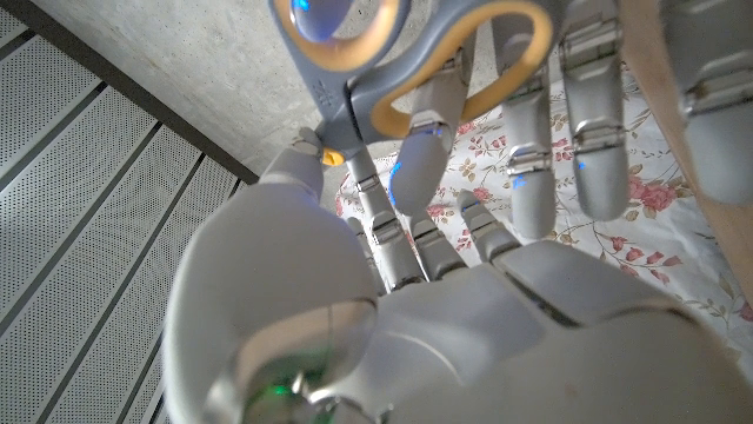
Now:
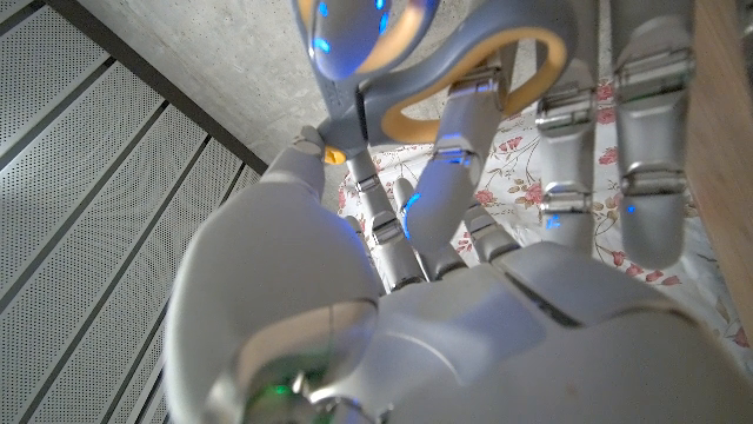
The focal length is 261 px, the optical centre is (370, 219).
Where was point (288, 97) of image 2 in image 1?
[281, 110]
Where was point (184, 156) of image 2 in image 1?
[180, 172]
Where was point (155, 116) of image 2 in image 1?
[150, 135]
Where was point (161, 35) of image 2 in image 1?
[152, 58]
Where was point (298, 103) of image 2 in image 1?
[290, 115]
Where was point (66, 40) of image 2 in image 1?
[57, 68]
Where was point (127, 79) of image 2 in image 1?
[119, 103]
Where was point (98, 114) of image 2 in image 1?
[91, 139]
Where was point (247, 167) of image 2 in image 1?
[243, 183]
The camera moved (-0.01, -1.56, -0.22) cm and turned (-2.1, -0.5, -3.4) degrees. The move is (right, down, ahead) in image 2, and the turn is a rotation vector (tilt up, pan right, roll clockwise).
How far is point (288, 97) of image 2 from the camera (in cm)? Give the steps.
Same point in image 1: (281, 110)
Lens distortion: small, but non-square pixels can throw off triangulation
Estimated depth ≈ 110.9 cm
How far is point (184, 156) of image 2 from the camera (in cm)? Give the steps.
Same point in image 1: (180, 172)
Lens distortion: small
Corrected for the turn = (180, 172) rotated by (2.1, 0.5, 3.4) degrees = (185, 151)
Shift in y = 151 − 156 = -5 px, too small to triangulate
Estimated depth ≈ 120.8 cm
